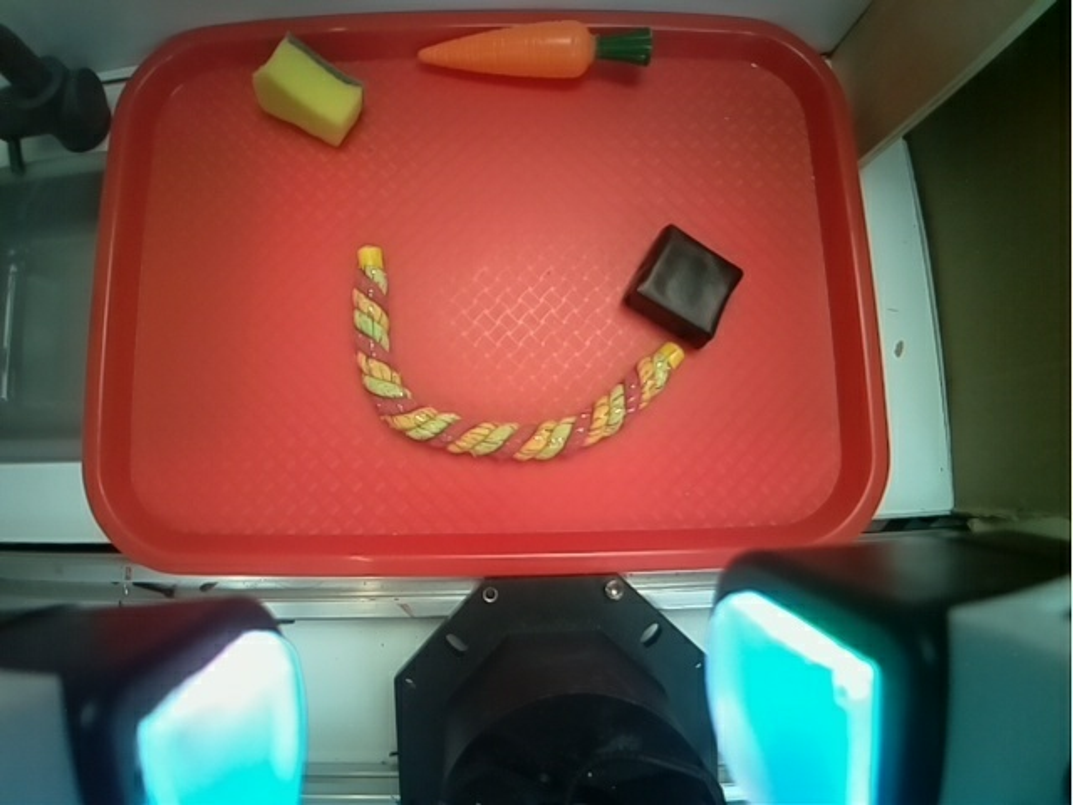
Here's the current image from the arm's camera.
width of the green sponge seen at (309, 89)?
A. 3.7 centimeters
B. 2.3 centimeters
A
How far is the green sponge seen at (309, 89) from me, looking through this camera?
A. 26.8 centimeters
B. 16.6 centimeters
A
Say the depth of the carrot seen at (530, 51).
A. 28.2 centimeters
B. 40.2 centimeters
A
